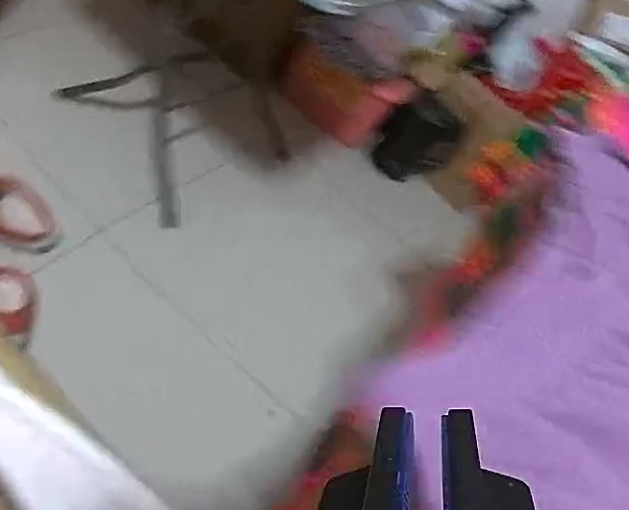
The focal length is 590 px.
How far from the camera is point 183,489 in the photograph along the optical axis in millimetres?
808

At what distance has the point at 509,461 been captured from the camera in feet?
0.517

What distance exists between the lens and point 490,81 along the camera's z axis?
1569 millimetres

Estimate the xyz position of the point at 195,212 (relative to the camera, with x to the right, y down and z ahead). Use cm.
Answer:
(-23.9, -8.4, 117.1)

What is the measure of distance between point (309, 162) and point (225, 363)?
63.4 cm

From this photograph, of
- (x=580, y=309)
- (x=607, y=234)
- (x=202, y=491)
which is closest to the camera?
(x=580, y=309)

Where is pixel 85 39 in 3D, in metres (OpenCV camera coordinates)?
(-0.585, -0.520, 1.323)

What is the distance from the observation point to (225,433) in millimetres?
901

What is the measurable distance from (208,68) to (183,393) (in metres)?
0.913

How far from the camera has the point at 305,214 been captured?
1.321m

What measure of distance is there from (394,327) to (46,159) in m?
0.784

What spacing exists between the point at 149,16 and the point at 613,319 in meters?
1.576

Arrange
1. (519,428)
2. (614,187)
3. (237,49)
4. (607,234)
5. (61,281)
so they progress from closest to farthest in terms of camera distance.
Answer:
(519,428) < (607,234) < (614,187) < (61,281) < (237,49)

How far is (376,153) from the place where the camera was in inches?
62.45

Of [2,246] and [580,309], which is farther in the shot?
[2,246]

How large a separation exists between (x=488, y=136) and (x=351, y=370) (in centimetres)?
78.9

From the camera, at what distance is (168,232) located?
1.104 meters

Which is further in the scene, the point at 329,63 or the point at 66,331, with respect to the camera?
the point at 329,63

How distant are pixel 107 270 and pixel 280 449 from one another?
41.9cm

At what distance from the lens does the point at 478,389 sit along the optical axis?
17.4 centimetres

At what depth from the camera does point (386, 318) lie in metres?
1.222

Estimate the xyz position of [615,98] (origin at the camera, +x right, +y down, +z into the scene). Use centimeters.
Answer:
(32.2, -17.6, 57.4)

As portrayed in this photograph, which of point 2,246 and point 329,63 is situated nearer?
point 2,246
